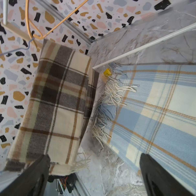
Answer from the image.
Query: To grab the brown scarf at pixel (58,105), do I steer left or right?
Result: left
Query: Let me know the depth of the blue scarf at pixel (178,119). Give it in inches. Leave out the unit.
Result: 10.7
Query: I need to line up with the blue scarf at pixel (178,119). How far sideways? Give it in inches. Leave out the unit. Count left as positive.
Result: -8.0
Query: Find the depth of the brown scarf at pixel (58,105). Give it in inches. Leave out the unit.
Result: 13.4
